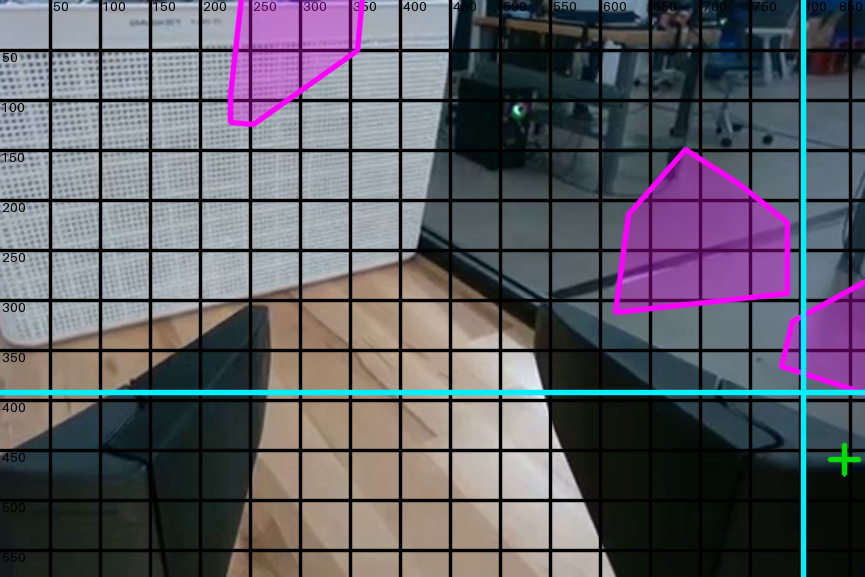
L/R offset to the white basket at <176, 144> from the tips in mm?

128 to the left

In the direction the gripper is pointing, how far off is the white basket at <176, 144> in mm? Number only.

290

